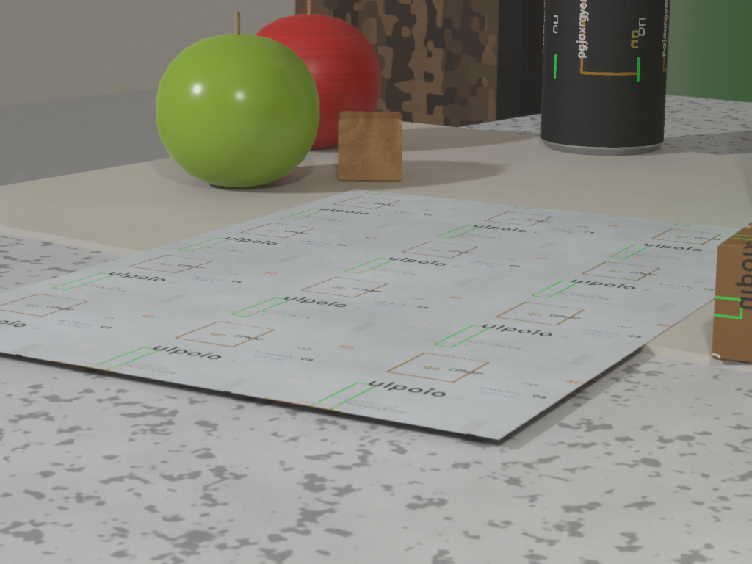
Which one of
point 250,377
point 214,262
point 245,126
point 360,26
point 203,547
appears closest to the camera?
point 203,547

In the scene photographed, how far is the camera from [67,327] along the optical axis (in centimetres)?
51.3

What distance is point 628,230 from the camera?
670 mm

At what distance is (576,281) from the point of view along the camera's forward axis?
58.0 cm

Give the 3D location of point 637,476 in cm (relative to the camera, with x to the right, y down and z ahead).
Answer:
(6.2, 4.6, 39.3)

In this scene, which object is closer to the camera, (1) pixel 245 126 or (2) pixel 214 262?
(2) pixel 214 262

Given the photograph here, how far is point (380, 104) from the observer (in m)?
2.61

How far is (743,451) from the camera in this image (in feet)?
1.35

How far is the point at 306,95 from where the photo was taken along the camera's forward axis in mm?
745

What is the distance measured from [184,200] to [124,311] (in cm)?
20.3

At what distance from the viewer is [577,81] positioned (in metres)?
0.86

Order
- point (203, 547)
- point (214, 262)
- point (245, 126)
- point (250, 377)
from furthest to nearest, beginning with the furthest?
point (245, 126) → point (214, 262) → point (250, 377) → point (203, 547)

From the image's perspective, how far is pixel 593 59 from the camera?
0.86 metres

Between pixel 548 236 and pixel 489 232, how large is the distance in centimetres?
2.4

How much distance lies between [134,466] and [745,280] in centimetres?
18.7

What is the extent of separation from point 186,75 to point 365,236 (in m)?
0.14

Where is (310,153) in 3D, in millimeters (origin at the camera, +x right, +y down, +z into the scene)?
(-35, -67, 869)

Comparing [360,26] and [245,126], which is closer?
[245,126]

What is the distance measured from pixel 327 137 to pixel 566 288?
0.32 m

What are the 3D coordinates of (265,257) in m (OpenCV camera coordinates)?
(-0.041, -0.009, 0.616)

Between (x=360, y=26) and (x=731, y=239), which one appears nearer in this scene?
(x=731, y=239)

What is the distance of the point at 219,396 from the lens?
0.45 m
